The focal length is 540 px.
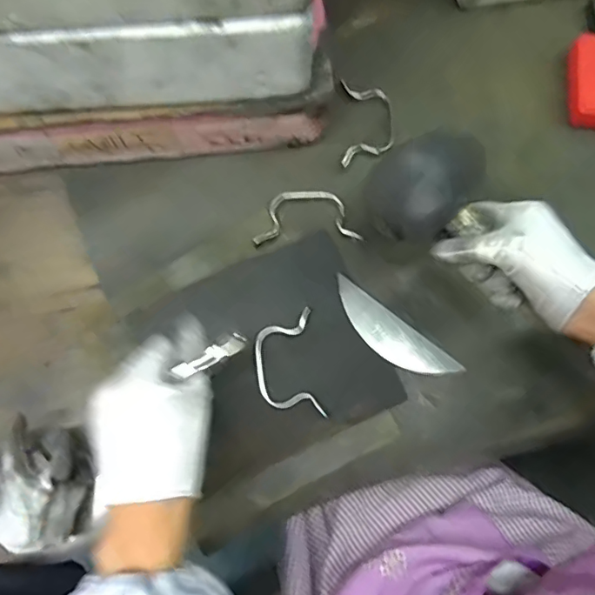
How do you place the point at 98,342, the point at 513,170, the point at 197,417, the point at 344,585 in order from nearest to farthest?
the point at 197,417
the point at 344,585
the point at 98,342
the point at 513,170

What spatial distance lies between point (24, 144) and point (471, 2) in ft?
1.617

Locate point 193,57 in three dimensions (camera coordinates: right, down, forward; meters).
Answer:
(-0.078, -0.181, 0.401)

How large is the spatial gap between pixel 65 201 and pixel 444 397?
0.420m

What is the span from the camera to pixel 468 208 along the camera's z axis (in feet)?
1.354

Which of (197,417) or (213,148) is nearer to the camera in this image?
(197,417)

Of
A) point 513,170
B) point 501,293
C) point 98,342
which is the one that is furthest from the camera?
point 513,170

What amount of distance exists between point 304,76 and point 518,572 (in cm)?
42.0

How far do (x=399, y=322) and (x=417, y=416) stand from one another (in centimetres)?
8.7

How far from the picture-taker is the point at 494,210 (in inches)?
16.19

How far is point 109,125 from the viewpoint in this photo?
479 mm

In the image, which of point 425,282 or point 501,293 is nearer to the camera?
point 501,293

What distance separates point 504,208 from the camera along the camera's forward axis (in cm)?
40.9

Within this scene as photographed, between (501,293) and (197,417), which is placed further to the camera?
(501,293)

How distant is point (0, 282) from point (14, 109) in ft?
0.542

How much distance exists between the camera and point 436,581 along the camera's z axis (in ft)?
1.398

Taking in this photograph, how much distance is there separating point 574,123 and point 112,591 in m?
0.591

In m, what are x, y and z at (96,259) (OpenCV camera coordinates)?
(-0.193, -0.037, 0.519)

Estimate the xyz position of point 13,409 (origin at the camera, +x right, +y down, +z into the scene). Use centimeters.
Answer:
(-25.7, 10.1, 49.4)

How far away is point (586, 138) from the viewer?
56.3cm

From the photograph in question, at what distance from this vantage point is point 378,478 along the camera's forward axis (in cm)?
48.3

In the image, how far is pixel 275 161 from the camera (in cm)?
56.0

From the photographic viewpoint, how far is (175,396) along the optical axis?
0.341 metres
